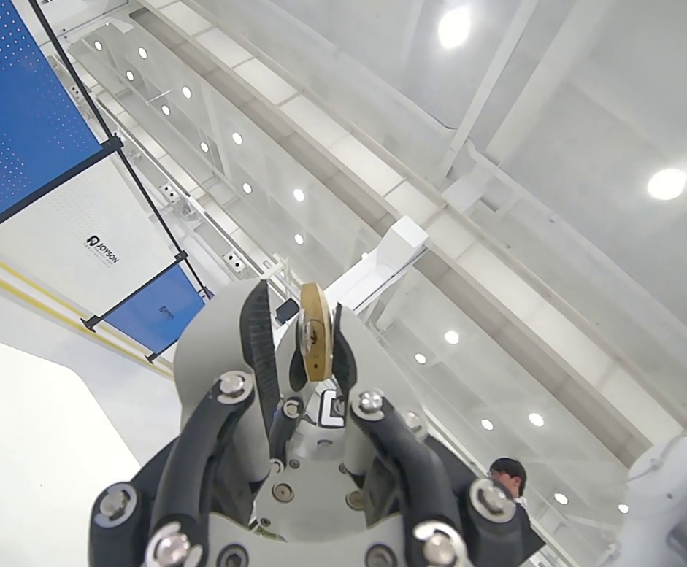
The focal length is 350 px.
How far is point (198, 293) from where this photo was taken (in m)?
3.69

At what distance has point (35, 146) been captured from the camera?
5.107ft

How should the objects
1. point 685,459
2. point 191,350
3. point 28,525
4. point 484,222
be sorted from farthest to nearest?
point 484,222
point 685,459
point 28,525
point 191,350

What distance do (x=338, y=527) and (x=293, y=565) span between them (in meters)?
0.05

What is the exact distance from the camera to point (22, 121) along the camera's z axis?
1.46 metres

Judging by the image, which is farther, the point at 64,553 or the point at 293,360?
the point at 64,553

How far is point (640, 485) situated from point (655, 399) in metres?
5.70

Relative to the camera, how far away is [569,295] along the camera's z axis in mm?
4867

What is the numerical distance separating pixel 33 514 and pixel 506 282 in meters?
5.39

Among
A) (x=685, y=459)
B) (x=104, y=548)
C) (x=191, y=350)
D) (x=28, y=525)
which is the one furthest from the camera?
(x=685, y=459)

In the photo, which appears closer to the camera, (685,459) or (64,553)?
(64,553)

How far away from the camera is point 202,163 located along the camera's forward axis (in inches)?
304.66

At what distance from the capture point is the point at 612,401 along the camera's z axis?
4.54 meters

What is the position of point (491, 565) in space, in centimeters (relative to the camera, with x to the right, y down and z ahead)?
(3.2, 5.9, 6.8)

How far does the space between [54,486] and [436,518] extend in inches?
18.49

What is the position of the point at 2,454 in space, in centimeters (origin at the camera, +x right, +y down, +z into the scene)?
(-34.8, 17.3, 29.9)

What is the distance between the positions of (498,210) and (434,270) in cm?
124.1

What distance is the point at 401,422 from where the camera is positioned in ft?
0.32

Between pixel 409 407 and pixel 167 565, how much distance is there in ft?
0.24

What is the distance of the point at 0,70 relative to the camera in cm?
128.2

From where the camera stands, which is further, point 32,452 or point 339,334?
point 32,452

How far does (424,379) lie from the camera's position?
7115 millimetres

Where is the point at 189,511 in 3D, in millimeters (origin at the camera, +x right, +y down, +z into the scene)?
(-33, 49, 68)
